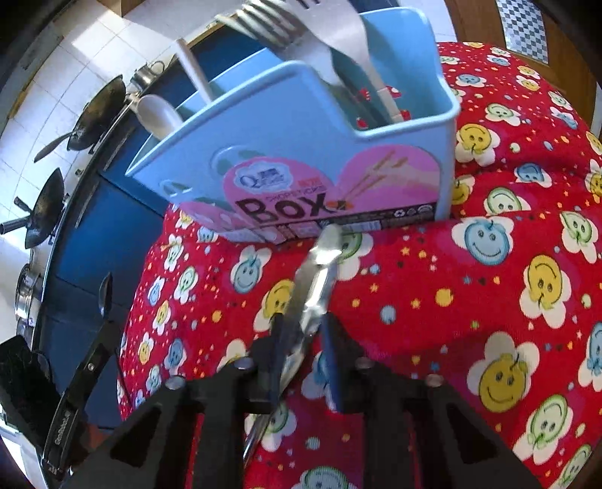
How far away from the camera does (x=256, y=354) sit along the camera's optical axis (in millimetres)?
88

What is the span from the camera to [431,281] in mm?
103

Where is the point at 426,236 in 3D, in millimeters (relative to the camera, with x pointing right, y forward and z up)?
(69, 114, 14)

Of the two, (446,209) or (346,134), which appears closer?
(346,134)

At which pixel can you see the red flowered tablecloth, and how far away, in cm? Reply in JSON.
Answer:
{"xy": [489, 301], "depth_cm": 8.3}

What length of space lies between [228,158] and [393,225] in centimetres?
9.6

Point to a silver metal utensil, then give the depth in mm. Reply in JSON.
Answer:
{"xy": [320, 271], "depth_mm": 131}

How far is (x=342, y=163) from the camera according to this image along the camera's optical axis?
0.088 metres

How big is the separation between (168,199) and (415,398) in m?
0.180

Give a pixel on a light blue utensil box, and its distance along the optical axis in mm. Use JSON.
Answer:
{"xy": [301, 150], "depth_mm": 83}

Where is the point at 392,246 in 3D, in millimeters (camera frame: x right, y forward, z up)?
(51, 122, 9)

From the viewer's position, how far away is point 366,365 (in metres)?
0.077

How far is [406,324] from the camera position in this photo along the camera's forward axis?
4.02 inches

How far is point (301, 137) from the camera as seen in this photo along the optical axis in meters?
0.077

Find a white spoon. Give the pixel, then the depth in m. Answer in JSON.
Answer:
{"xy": [158, 116], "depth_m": 0.121}

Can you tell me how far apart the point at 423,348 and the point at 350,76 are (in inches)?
5.74

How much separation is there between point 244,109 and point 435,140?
0.235 ft

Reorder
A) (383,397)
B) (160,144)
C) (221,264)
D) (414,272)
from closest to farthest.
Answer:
(383,397) < (160,144) < (414,272) < (221,264)

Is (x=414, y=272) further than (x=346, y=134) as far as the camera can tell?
Yes

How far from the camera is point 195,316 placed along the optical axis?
184 mm

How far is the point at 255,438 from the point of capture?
0.110m
